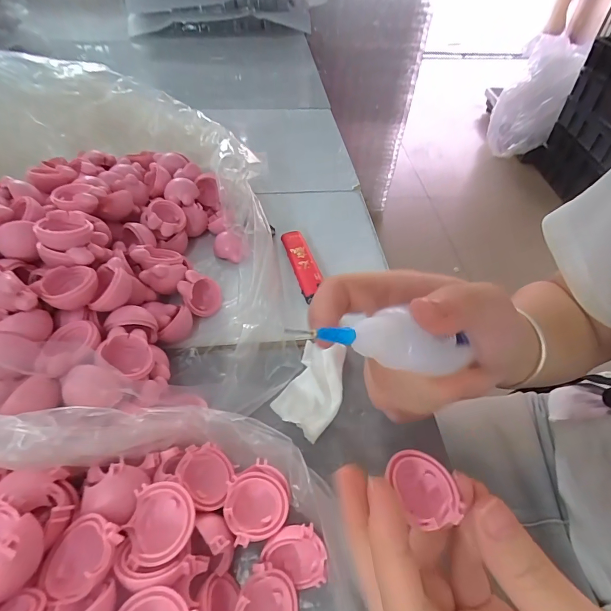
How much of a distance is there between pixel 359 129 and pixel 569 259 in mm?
1243

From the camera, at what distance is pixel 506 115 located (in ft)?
6.808

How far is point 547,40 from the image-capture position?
206.4cm

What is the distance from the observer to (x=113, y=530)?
0.146m

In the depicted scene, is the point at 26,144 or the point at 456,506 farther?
the point at 26,144

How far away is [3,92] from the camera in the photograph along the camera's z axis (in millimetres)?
335

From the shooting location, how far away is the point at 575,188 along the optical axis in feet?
5.894

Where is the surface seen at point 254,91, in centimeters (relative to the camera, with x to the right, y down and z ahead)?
(-12.7, -53.3, 92.6)

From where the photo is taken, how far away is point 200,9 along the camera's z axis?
792 mm

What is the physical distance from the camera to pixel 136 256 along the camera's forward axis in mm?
255

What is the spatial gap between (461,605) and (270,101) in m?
1.063

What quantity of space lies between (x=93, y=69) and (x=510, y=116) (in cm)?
229.2

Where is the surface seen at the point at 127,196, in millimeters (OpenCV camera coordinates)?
(-136, -83, 285)

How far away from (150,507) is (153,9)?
994 millimetres

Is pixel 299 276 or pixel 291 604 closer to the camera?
pixel 291 604

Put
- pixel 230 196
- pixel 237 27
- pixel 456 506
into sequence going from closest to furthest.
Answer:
pixel 456 506, pixel 230 196, pixel 237 27

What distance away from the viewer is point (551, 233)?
33.1 cm

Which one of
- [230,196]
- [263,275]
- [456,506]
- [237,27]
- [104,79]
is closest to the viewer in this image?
[456,506]

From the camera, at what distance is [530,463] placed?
35.2 centimetres

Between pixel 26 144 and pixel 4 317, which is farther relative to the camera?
pixel 26 144

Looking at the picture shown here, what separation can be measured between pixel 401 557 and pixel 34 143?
436 mm

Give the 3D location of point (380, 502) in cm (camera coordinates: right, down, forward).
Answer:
(2.6, 7.0, 13.2)

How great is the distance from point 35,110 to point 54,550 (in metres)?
0.378
